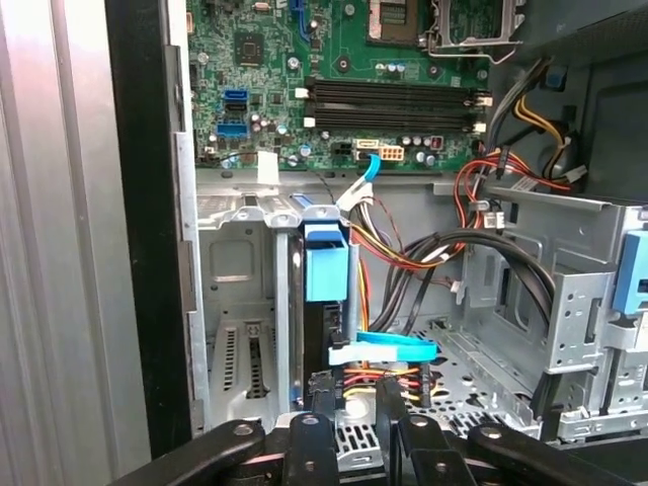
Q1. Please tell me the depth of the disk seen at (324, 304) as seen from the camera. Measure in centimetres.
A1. 20.9 centimetres.

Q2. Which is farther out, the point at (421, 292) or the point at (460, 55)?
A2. The point at (421, 292).

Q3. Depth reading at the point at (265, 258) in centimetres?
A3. 35.5 centimetres.

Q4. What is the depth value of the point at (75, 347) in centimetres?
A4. 34.5 centimetres.

